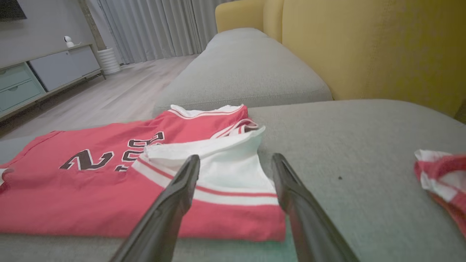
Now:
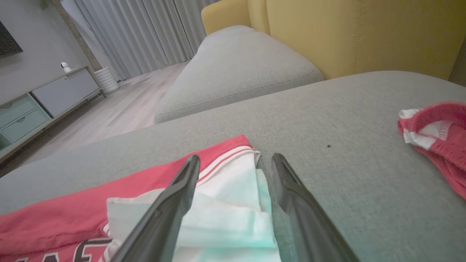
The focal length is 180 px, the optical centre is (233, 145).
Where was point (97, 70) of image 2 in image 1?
[101, 49]
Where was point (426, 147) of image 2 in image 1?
[447, 199]
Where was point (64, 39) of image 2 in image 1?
[72, 13]
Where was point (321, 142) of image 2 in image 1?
[332, 172]
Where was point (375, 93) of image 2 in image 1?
[389, 125]
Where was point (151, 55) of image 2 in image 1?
[159, 43]
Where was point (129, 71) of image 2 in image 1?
[133, 55]
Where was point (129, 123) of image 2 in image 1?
[125, 109]
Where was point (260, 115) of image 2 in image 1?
[267, 128]
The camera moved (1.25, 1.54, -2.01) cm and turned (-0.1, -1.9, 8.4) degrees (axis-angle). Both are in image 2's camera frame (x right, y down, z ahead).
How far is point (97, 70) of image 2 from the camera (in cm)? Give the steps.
Same point in image 1: (101, 49)
Lens distortion: small
Corrected for the turn = (101, 49) rotated by (0.1, 1.9, -8.4) degrees = (98, 70)
Shift in x = 98 − 97 = 1 px, too small to triangulate
Estimated depth ≈ 279.6 cm
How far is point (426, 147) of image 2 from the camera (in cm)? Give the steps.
Same point in image 1: (447, 199)
Lens distortion: too large to triangulate
Estimated depth ≈ 14.6 cm
